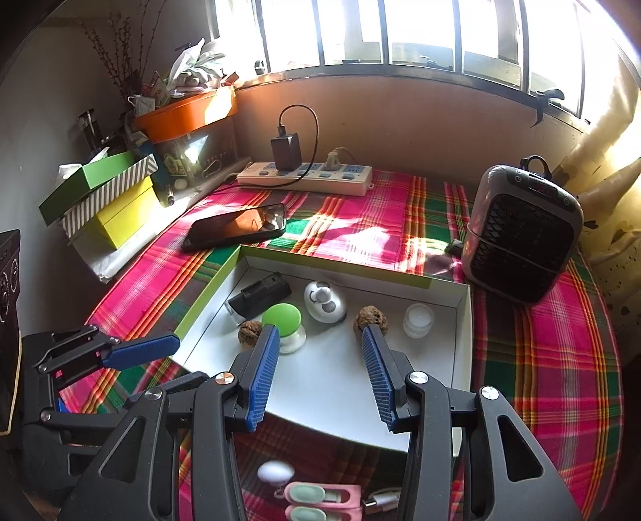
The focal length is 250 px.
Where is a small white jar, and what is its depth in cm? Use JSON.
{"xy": [418, 320], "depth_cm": 19.4}
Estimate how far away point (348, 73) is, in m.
0.377
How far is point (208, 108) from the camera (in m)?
0.415
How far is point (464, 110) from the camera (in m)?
0.325
